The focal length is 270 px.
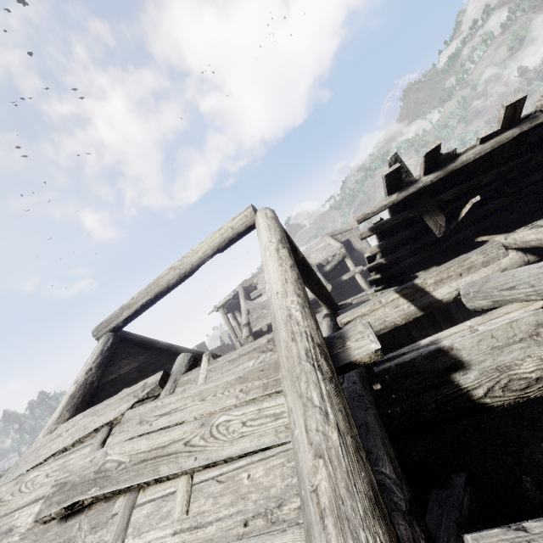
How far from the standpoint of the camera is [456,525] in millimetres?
5930

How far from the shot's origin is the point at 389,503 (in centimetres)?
155

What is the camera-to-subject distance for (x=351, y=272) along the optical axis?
16.8 m

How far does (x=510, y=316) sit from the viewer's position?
9.96ft

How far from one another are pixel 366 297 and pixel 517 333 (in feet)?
15.6

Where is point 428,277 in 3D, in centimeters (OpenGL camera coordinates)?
(391, -16, -679)

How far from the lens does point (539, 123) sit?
5324mm

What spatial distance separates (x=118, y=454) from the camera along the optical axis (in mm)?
2592

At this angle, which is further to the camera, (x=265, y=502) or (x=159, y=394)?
(x=159, y=394)

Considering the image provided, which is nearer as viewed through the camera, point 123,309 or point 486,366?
point 486,366

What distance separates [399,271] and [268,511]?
25.1 ft

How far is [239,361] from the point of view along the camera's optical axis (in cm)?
313

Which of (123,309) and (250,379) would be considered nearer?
(250,379)

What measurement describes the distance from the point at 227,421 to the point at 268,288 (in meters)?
1.42

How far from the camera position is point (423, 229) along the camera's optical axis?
7270mm

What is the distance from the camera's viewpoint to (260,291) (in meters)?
17.4

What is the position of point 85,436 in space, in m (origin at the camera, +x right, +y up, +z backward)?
(-2.30, -2.04, -3.35)

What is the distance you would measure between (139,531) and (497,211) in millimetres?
9828

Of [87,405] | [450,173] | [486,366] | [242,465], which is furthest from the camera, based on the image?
[450,173]

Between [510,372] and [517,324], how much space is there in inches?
20.8

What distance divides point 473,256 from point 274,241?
5521mm

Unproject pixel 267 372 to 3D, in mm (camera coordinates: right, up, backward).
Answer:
(-38, -1011, -2707)

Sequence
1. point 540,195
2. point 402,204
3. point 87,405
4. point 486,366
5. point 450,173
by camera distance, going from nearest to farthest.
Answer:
point 486,366
point 87,405
point 450,173
point 402,204
point 540,195
